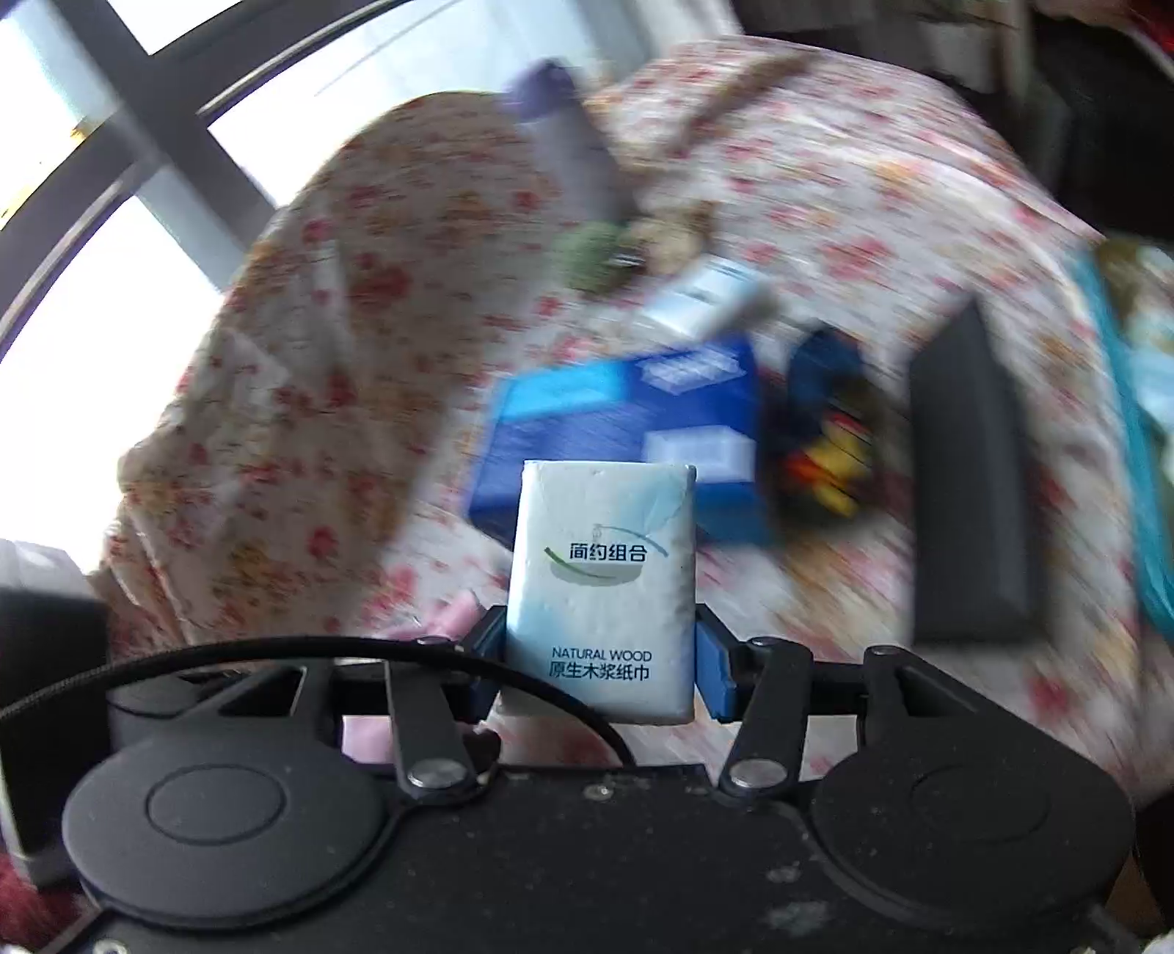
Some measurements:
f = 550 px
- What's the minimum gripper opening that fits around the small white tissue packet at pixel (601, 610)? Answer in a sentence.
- To grasp the small white tissue packet at pixel (601, 610), the gripper must open about 4.1 cm.
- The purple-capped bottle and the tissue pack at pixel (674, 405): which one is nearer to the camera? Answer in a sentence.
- When the purple-capped bottle and the tissue pack at pixel (674, 405) are compared by distance to the camera, the closer is the tissue pack.
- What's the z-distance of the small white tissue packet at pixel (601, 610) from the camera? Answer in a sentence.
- The scene depth at the small white tissue packet at pixel (601, 610) is 11.7 cm.
